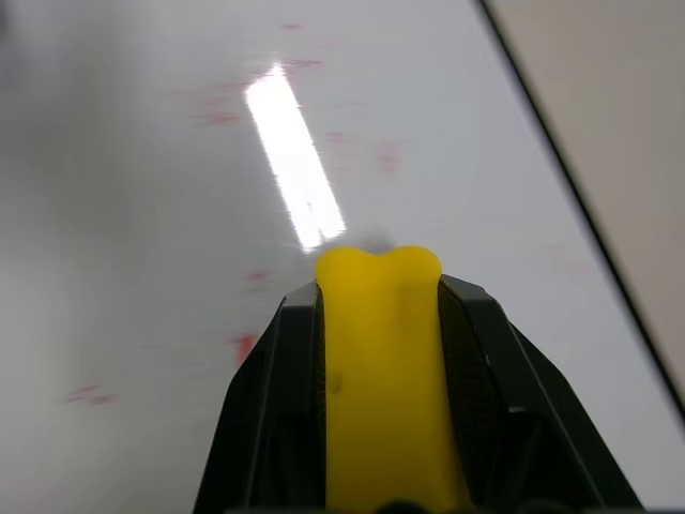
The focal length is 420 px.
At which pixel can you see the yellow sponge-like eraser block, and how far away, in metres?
(382, 363), 0.085 metres

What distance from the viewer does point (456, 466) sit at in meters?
0.076

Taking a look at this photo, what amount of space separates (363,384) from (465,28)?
123 mm

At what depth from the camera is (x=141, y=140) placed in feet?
0.399

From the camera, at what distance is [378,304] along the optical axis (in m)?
0.090

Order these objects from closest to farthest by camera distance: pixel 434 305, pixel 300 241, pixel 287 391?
pixel 287 391 → pixel 434 305 → pixel 300 241

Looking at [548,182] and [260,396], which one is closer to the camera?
[260,396]

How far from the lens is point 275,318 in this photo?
7.9 cm

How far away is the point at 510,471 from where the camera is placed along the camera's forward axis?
0.064 m

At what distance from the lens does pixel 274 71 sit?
131 millimetres

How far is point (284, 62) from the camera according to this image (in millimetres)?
132

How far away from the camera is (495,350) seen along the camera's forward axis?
6.8 cm

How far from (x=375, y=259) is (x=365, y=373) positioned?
0.025 meters

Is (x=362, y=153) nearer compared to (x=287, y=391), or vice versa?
(x=287, y=391)

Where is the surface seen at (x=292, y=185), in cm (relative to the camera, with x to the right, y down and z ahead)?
(-1.3, -2.1, 12.5)

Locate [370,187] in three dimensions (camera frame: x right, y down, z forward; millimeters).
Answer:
(10, -21, 128)

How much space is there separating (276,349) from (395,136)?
86mm
